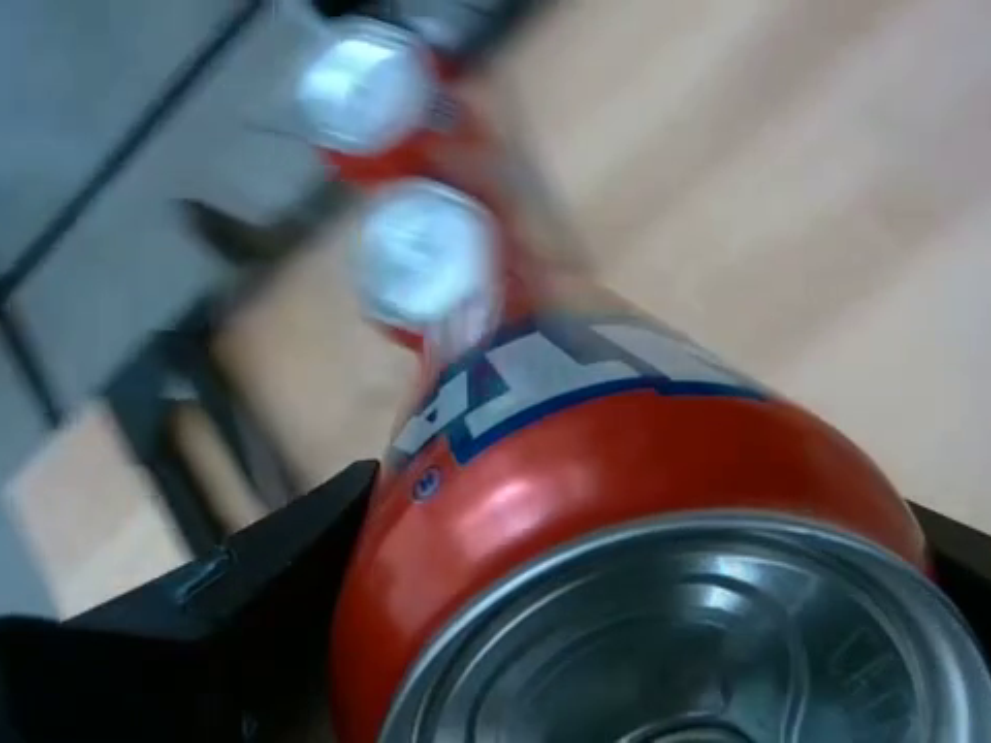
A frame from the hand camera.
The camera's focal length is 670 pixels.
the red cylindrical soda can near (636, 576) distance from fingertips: 5 cm
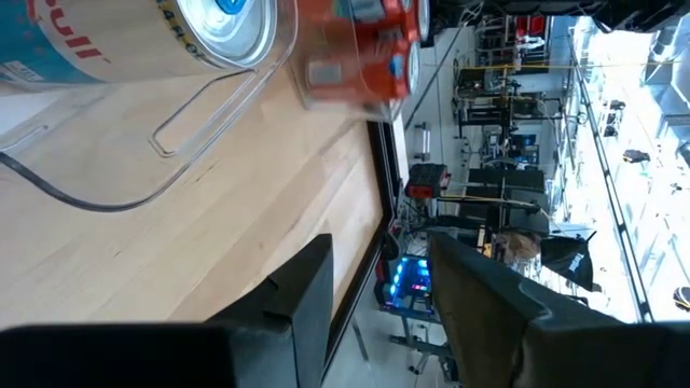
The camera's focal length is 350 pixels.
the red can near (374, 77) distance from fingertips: 31 cm
